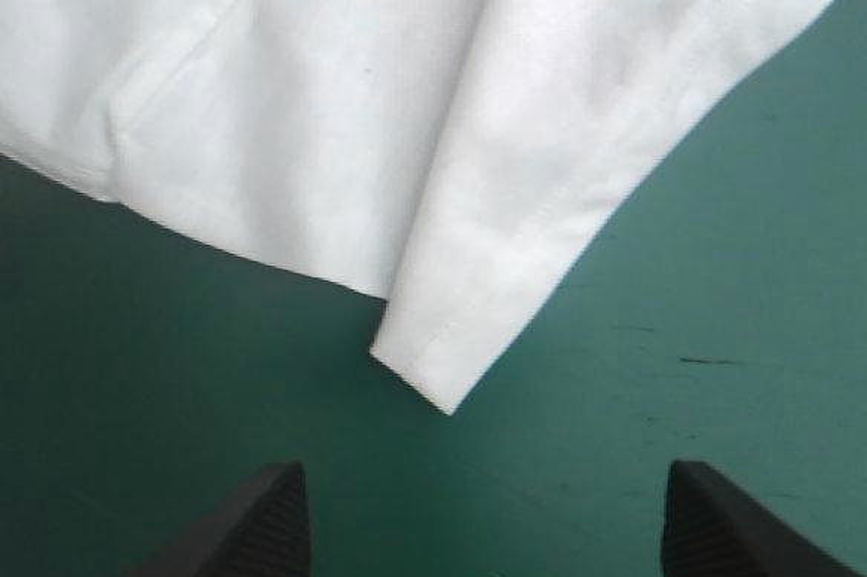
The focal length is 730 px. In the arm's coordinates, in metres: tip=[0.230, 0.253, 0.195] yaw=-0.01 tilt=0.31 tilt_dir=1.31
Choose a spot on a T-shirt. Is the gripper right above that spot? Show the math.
T-shirt: at (444, 364)
Going straight down, the gripper lands at: (450, 404)
Error right in the picture ≈ -0.002 m
Error up in the picture ≈ 0.013 m
Picture right, in the arm's axes = (cos(yaw), sin(yaw)) = (cos(-0.01), sin(-0.01)) = (1.000, -0.010)
Picture up, in the arm's axes = (-sin(yaw), cos(yaw)) = (0.010, 1.000)
Move = error right × picture right + error up × picture up = -0.002 × (1.000, -0.010) + 0.013 × (0.010, 1.000) = (-0.002, 0.013) m
New position = tip + move = (0.230, 0.253) + (-0.002, 0.013) = (0.228, 0.266) m
Distance to move = √((-0.002)² + 0.013²) = 0.013 m
Lined up (within 0.02 m)? 0.013 < 0.02, so yes
